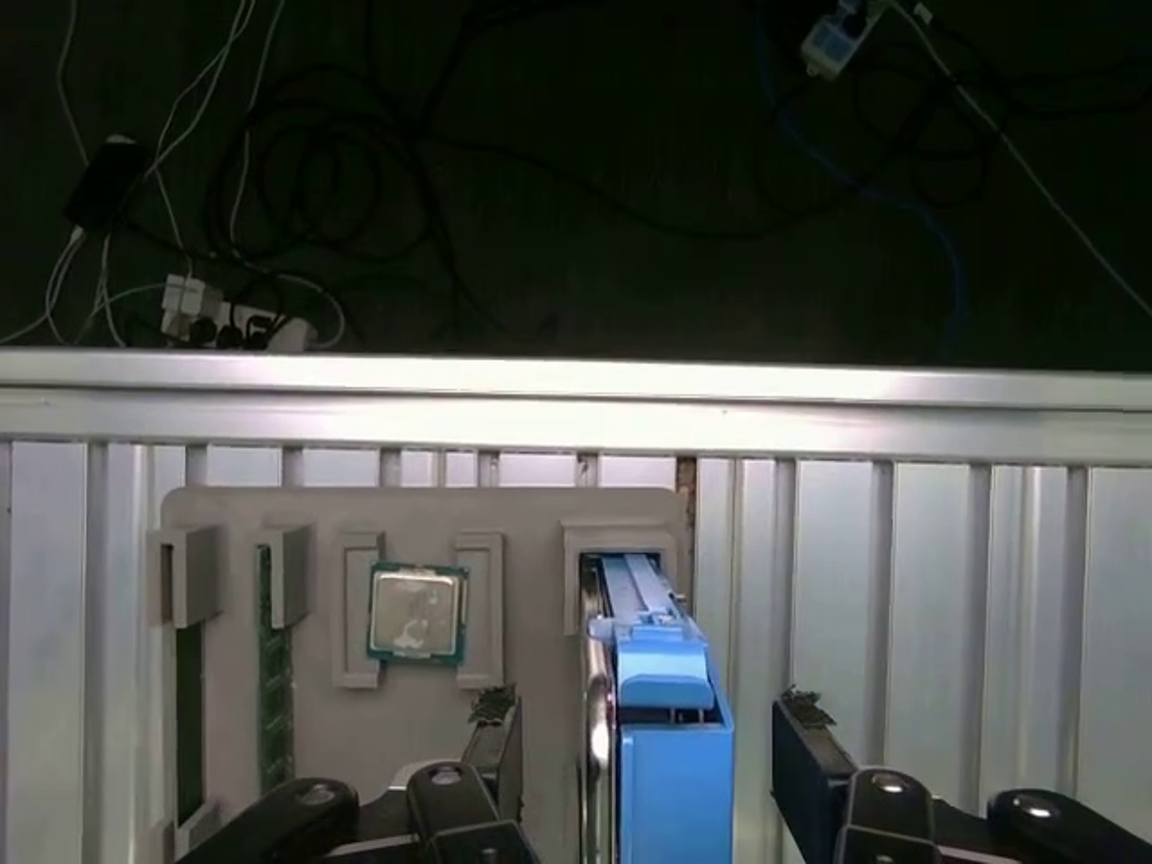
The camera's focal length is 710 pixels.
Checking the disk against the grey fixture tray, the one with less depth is the disk.
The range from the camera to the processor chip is 267mm.
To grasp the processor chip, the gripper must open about 35mm.
